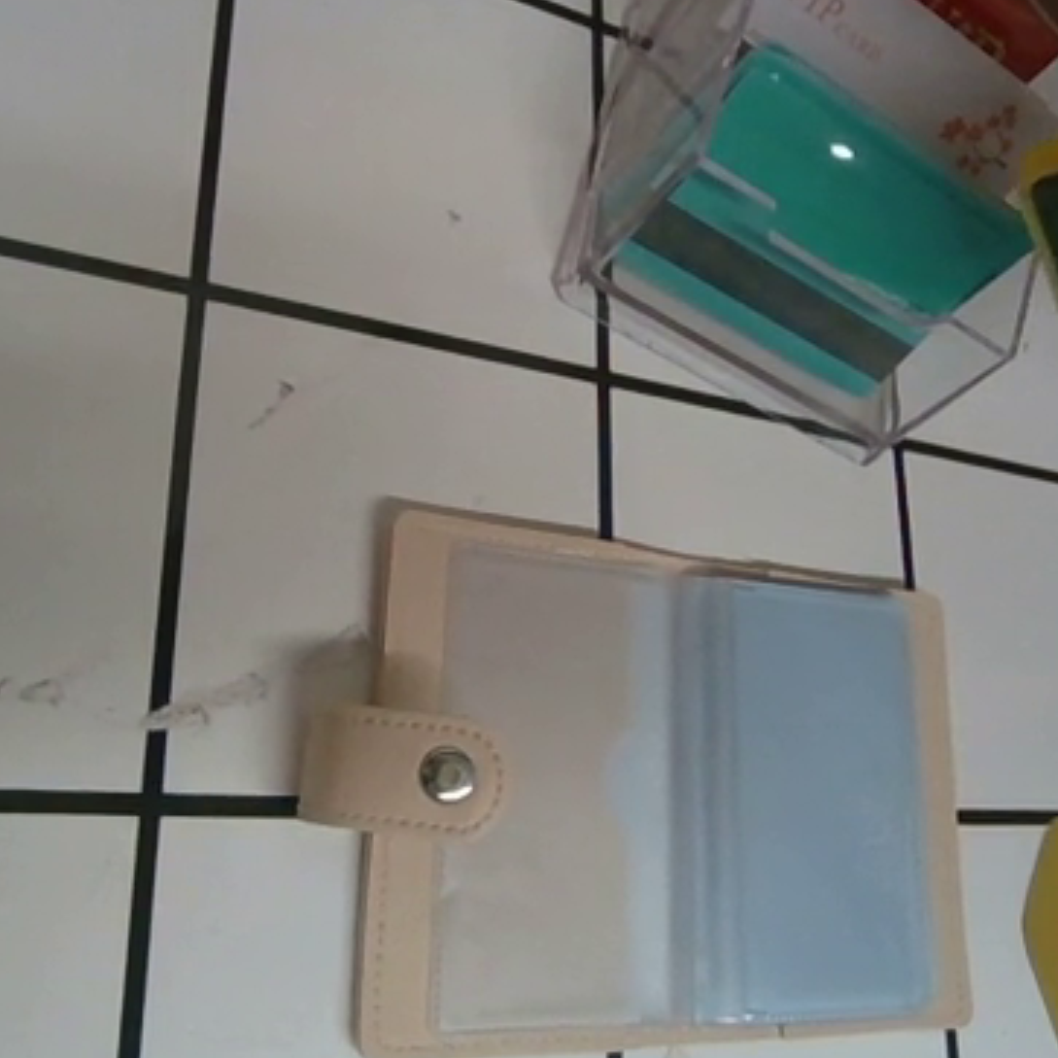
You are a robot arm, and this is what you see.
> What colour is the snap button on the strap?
The snap button is silver.
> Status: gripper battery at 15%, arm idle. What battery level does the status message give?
15%
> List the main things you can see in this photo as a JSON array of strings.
["open card holder with clear plastic sleeves", "clear plastic box", "teal green object with a dark stripe", "white card with a floral print", "white tiled surface with dark lines", "partly visible yellow objects"]
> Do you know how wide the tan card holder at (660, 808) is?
About 10.2cm.
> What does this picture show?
An open tan card holder with clear sleeves lies on a white tiled surface near a clear plastic box with a teal item in it, with parts of yellow objects at the right edge.
